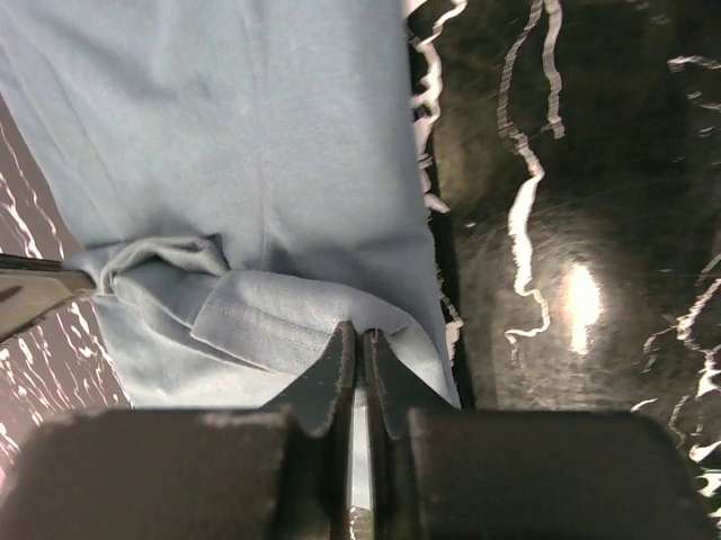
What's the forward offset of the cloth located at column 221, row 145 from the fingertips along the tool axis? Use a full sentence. Along the tool axis, the cloth sits beyond the tool tip by 3.7 in.
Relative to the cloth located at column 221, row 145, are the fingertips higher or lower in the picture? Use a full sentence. In the picture, the fingertips appear lower than the cloth located at column 221, row 145.
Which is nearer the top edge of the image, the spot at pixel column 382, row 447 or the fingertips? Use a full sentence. The fingertips are closer to the top edge than the spot at pixel column 382, row 447.
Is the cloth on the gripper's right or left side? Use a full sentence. The lateral correction needed for the cloth is to the left.
